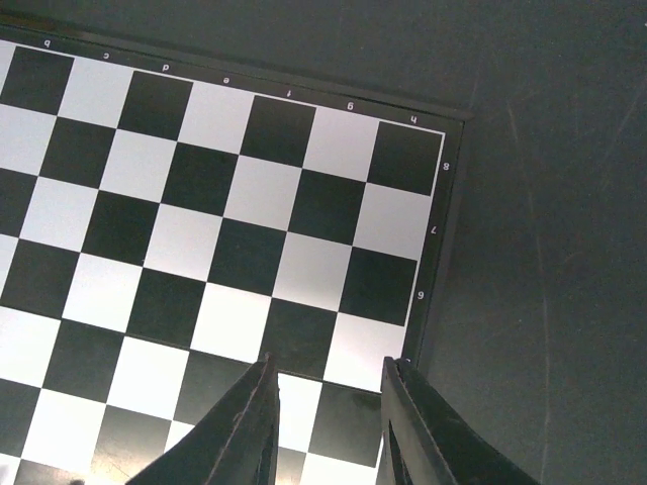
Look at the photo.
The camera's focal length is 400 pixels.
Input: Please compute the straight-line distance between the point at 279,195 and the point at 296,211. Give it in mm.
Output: Roughly 11 mm
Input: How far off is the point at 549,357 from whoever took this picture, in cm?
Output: Roughly 19.6 cm
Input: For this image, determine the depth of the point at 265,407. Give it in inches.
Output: Roughly 3.1 in
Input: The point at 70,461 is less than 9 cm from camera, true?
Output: No
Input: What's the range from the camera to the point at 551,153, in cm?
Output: Roughly 20.7 cm
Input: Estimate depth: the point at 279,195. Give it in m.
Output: Roughly 0.190 m
